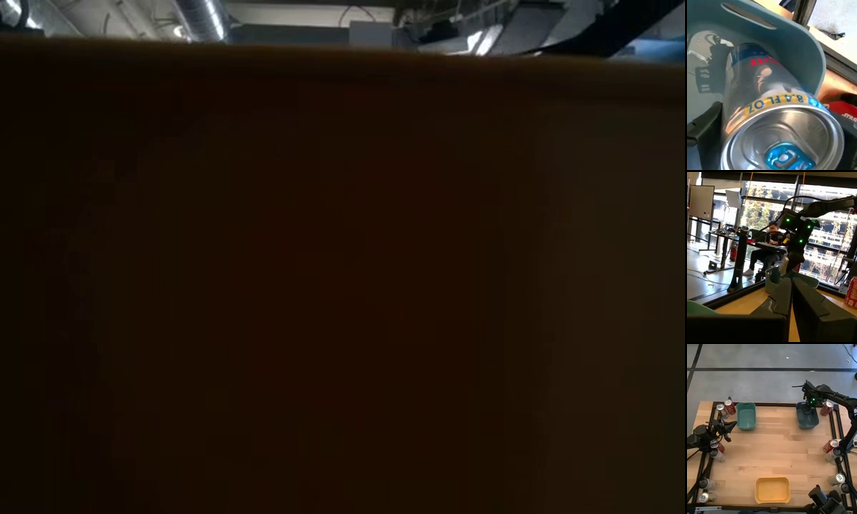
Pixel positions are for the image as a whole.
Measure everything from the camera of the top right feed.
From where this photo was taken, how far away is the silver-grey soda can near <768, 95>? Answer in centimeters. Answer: Around 6.5 centimeters.
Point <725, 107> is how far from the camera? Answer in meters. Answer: Around 0.080 meters.
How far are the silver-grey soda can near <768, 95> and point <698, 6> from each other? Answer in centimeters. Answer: Around 10.5 centimeters.
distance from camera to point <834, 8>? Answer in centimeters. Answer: Around 110.7 centimeters.
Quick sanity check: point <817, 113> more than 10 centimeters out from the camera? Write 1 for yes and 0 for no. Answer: 0
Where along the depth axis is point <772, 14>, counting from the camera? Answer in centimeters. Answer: Around 11.0 centimeters.
